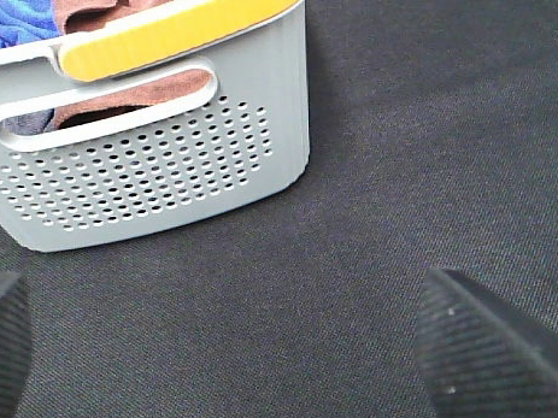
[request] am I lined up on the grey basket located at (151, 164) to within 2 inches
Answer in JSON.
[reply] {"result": false}
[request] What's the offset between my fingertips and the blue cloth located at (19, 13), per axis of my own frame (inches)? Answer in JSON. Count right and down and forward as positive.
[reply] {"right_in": -6.3, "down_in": -0.3, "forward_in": 15.7}
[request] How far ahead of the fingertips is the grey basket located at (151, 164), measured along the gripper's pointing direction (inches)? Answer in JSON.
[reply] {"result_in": 9.5}
